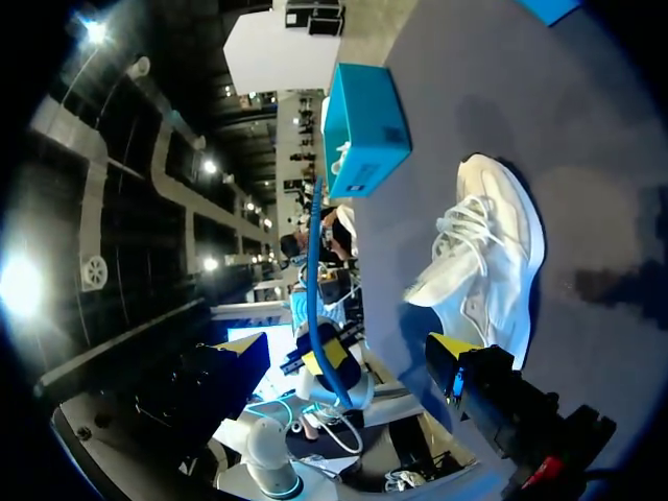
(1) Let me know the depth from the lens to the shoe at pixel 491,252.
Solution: Close to 18.4 centimeters.
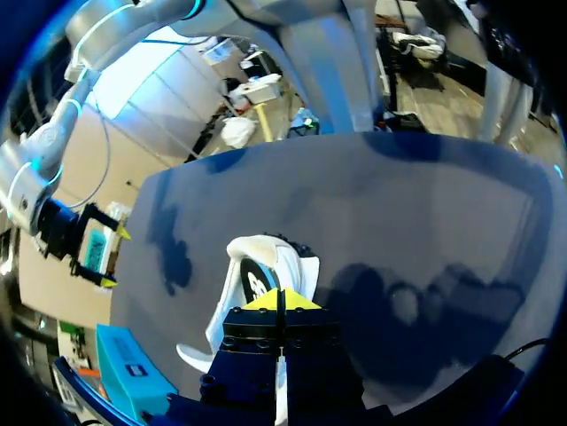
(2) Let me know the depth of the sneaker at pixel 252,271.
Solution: Close to 19.1 centimeters.
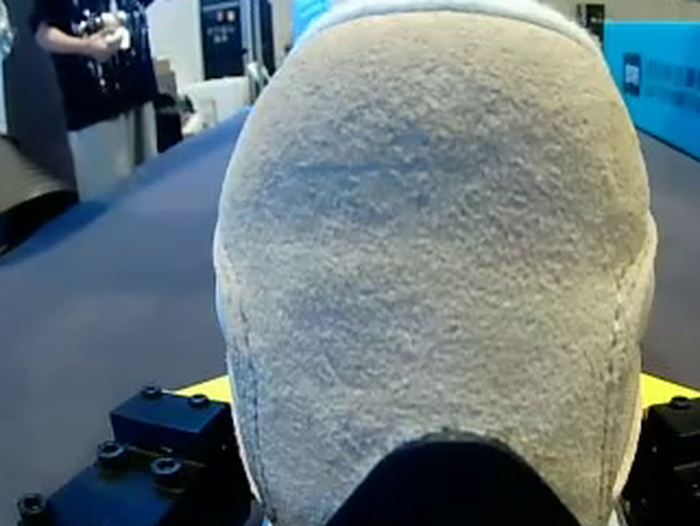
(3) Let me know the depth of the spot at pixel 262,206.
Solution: Close to 6.5 centimeters.
